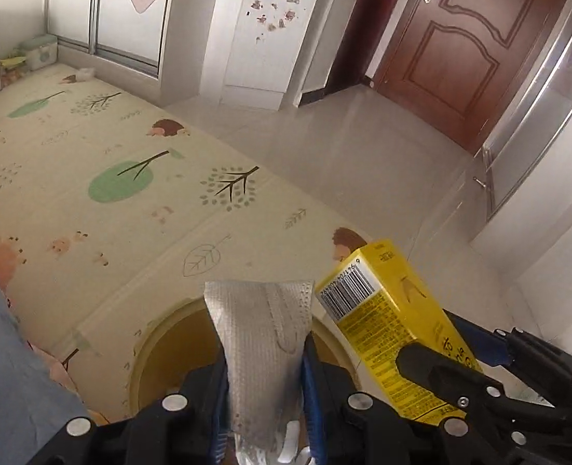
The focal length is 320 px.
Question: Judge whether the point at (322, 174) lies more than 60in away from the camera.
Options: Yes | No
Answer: No

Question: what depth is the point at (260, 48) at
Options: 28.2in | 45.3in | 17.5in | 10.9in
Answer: 45.3in

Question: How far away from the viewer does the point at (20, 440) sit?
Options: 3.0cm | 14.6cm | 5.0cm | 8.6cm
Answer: 8.6cm

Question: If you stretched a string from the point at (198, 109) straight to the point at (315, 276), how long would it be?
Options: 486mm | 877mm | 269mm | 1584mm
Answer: 877mm

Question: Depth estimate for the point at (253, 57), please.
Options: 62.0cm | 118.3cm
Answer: 118.3cm

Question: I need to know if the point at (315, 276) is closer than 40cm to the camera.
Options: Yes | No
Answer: No

